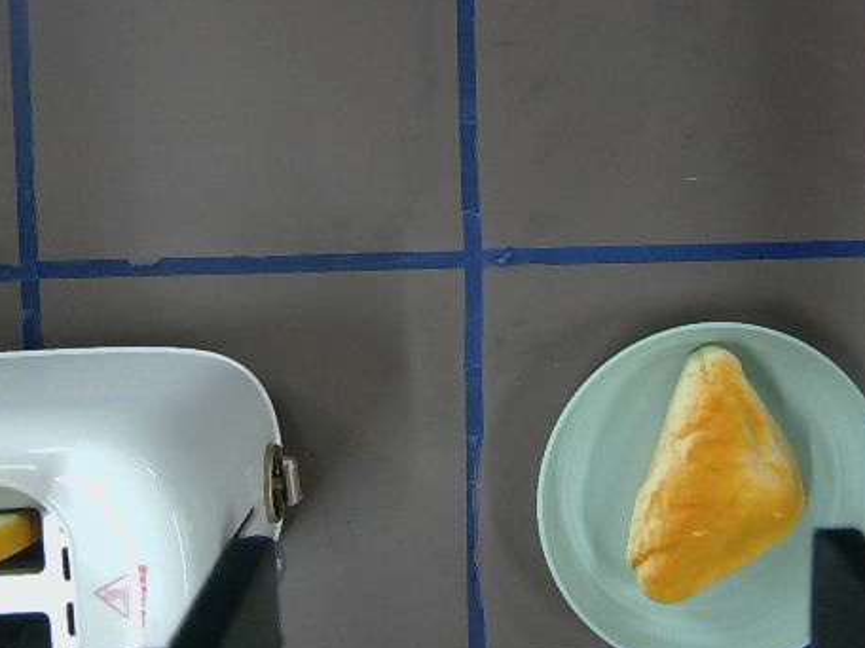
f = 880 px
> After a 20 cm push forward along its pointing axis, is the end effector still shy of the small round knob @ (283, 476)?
yes
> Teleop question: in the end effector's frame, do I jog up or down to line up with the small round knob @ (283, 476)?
down
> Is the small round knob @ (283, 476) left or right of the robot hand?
left
